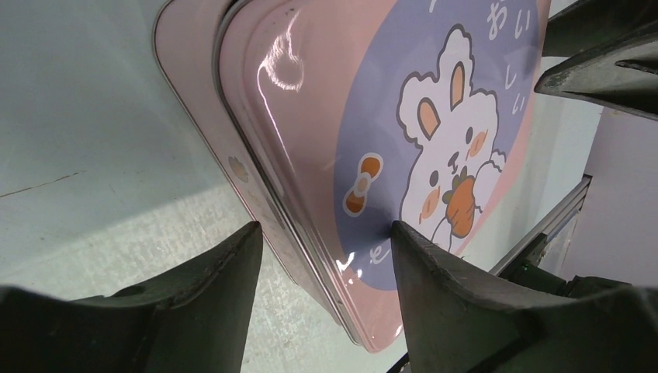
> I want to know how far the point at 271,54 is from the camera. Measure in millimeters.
About 86 mm.
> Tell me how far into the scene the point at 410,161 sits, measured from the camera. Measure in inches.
The point at 410,161 sits about 5.6 in away.
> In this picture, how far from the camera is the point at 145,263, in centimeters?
Around 15.1 cm.
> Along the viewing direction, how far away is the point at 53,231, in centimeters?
Somewhere near 12.5 cm.
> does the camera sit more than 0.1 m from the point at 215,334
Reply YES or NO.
NO
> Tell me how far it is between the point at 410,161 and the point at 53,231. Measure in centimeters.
Roughly 14.3 cm in a straight line.
